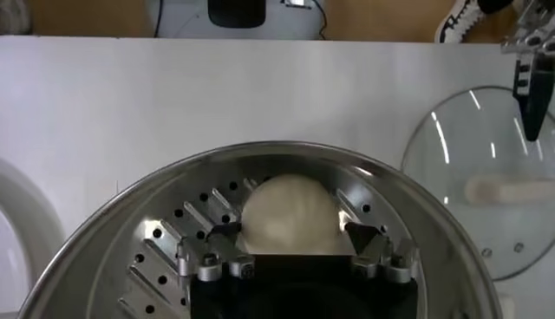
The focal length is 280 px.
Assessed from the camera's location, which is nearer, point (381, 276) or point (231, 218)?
point (381, 276)

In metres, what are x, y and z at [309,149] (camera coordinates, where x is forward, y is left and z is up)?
(0.190, -0.019, 0.007)

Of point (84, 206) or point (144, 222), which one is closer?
point (144, 222)

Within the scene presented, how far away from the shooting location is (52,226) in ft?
1.125

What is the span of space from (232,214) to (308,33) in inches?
31.72

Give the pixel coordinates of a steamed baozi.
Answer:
(289, 214)

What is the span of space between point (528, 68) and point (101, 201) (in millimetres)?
440

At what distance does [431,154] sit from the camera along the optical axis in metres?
0.407

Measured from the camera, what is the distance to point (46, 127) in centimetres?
33.8

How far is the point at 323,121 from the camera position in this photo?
38.5 centimetres

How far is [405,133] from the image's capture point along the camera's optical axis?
1.319 ft

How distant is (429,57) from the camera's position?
404 mm

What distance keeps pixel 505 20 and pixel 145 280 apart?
155.4 centimetres

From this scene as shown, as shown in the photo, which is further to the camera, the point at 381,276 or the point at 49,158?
the point at 49,158

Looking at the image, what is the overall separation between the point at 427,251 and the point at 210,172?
180 mm

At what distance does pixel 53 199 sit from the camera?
13.46 inches

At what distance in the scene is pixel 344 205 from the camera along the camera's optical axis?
26.2cm

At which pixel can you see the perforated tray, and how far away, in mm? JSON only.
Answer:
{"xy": [173, 235], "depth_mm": 229}

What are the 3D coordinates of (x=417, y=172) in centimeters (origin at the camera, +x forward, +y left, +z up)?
(40.5, -19.6, -1.6)
